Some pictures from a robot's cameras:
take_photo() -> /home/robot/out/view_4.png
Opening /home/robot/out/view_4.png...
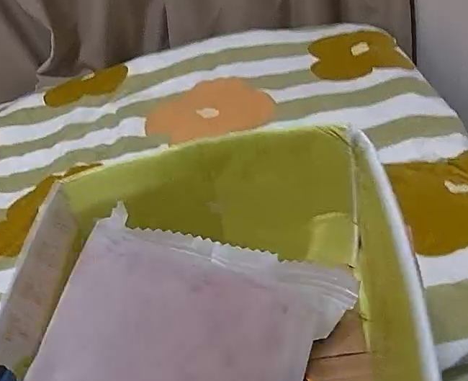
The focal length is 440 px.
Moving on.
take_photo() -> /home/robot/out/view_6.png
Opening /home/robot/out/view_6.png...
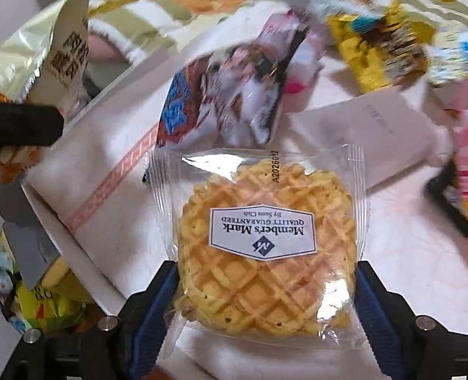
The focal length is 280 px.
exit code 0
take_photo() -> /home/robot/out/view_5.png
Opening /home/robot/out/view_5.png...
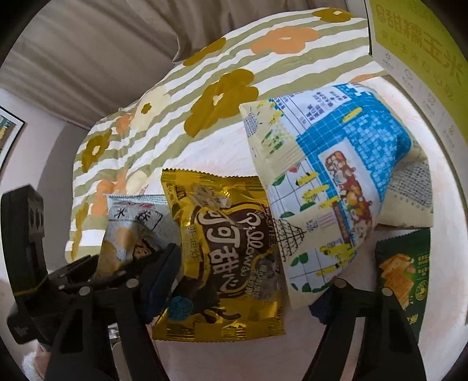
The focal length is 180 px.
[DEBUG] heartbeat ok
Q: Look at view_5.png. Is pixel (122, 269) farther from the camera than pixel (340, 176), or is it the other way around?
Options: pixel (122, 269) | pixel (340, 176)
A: pixel (122, 269)
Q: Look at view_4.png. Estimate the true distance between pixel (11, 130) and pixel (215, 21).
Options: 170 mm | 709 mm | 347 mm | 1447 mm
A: 709 mm
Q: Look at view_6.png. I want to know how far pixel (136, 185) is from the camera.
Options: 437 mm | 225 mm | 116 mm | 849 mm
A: 225 mm
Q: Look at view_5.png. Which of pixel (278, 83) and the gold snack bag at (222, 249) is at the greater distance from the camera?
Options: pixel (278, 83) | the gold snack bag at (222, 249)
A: pixel (278, 83)
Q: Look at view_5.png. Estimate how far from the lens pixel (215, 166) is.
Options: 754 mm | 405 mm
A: 405 mm
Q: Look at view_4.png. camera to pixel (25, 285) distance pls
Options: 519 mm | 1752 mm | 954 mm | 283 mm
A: 283 mm
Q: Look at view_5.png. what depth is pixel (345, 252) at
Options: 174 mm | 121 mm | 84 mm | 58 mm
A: 58 mm
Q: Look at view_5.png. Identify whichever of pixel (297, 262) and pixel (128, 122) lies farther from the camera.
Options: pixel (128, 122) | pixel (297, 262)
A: pixel (128, 122)
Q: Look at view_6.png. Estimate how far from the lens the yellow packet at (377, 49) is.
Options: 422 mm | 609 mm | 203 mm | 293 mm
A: 203 mm
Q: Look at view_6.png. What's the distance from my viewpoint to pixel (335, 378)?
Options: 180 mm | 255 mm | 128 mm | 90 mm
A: 128 mm
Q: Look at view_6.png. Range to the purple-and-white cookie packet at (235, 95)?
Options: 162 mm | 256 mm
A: 162 mm
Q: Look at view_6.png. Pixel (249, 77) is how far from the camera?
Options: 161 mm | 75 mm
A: 161 mm
